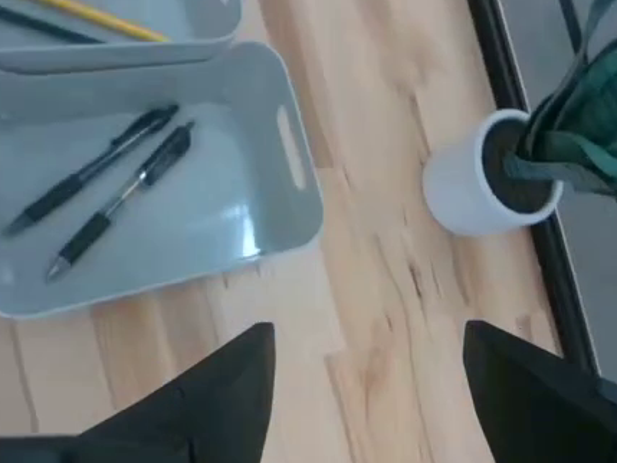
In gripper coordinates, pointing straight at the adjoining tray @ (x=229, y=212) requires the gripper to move down.
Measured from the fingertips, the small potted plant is 28.1 cm away.
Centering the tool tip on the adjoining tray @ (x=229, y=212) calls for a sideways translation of 8.3 cm to the left.
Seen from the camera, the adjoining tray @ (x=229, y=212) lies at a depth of 35.5 cm.
